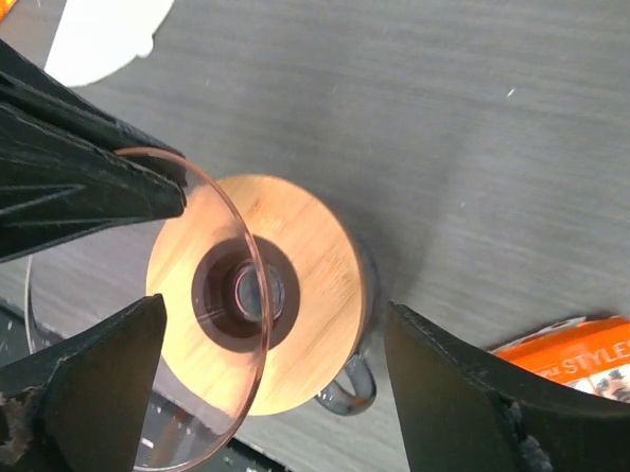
TCP advance needed to reach the orange box at (589, 354):
1.3 inches.
the orange box at (589, 354) offset left or right of the fingertips:
6.6 inches to the right.
